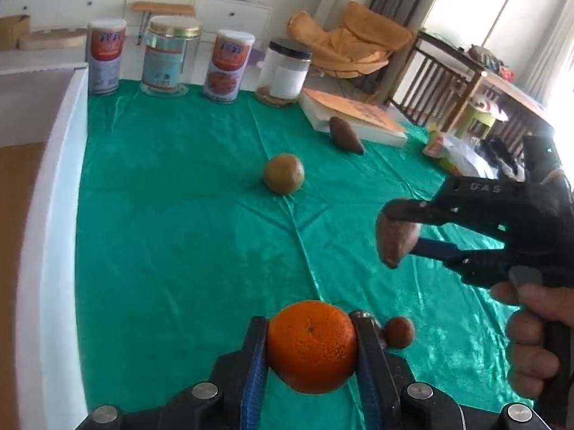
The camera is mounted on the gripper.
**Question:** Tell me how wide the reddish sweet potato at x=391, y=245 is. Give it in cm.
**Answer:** My estimate is 3.4 cm.

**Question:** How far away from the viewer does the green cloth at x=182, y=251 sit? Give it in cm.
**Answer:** I'd estimate 29.9 cm.

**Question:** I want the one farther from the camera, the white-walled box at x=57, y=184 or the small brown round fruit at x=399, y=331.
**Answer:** The small brown round fruit, it's more distant.

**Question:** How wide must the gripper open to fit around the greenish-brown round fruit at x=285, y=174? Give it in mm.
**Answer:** 50 mm, roughly.

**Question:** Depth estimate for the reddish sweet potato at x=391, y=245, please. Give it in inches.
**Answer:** About 10.4 in from the camera.

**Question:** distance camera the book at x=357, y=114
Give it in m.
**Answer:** I'd say 0.608 m.

